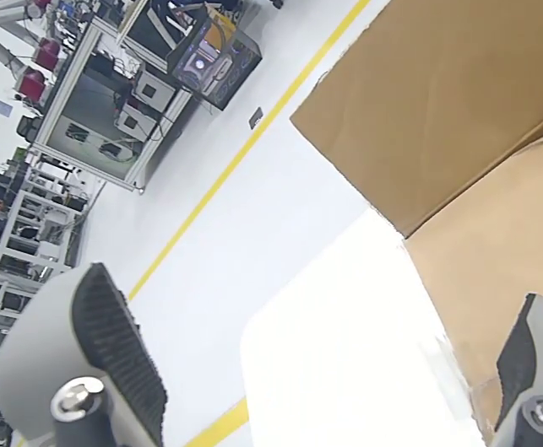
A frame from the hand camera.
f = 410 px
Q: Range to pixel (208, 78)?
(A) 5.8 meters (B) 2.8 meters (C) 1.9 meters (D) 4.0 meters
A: B
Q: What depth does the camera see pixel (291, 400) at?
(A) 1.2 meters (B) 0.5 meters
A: B
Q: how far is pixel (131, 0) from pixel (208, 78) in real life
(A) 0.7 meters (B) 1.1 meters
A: A
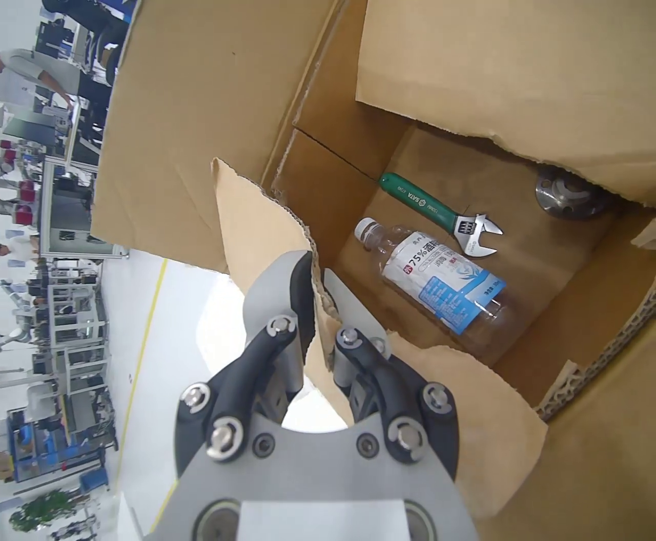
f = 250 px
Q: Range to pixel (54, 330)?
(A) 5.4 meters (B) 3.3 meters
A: B
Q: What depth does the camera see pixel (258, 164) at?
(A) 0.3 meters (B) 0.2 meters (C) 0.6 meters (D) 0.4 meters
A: B
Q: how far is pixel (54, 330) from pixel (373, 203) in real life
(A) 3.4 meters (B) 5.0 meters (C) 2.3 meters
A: B
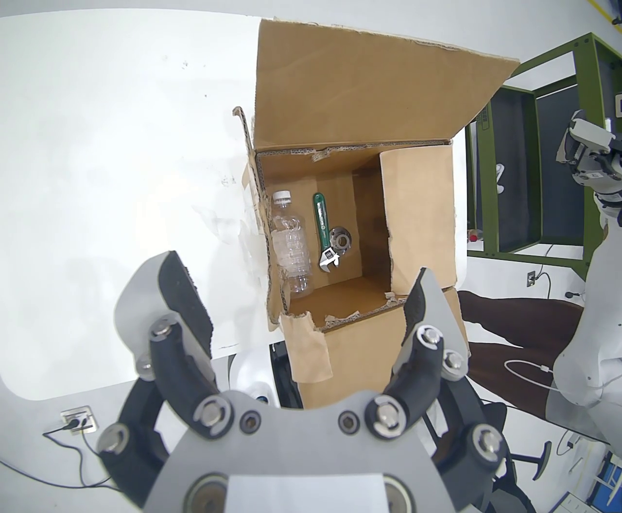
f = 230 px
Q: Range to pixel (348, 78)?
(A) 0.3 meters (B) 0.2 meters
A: B
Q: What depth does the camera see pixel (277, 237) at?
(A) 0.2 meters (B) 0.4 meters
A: B
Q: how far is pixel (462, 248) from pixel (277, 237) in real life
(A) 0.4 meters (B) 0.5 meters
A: B
